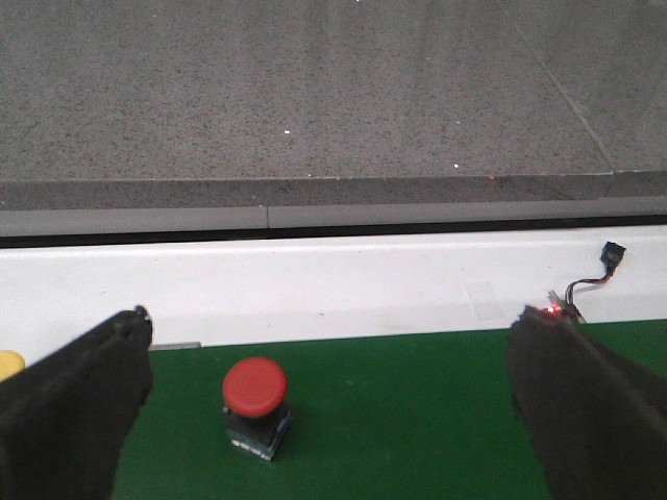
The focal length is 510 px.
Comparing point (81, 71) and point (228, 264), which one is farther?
point (81, 71)

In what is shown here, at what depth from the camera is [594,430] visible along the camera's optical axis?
7.6 cm

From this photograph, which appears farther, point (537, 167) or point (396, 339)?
point (537, 167)

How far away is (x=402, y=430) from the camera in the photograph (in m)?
0.371

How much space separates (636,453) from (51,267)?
57.9cm

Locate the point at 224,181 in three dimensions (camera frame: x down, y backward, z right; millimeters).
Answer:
(-45, -507, -109)

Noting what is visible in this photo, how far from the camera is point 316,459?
1.162 feet

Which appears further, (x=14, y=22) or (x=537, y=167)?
(x=14, y=22)

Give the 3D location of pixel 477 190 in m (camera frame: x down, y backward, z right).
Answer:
(-0.039, -0.547, 0.153)

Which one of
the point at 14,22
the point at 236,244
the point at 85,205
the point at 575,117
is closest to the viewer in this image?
the point at 85,205

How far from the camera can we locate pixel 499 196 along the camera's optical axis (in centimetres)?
55.9

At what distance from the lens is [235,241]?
1.893 feet

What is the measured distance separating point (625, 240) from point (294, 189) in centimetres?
40.0

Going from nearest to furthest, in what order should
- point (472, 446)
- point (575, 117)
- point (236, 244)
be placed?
point (472, 446) < point (236, 244) < point (575, 117)

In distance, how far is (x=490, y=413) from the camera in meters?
0.383

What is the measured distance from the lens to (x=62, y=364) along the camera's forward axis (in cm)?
7.6

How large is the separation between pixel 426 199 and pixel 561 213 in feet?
0.588

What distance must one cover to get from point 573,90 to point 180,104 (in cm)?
49.1

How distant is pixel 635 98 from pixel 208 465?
649 mm

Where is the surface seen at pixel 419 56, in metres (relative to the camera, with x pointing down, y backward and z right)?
(-0.232, -0.701, 0.116)

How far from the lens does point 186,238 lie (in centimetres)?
57.7

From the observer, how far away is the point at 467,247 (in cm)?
58.8

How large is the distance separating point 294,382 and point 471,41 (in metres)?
0.571
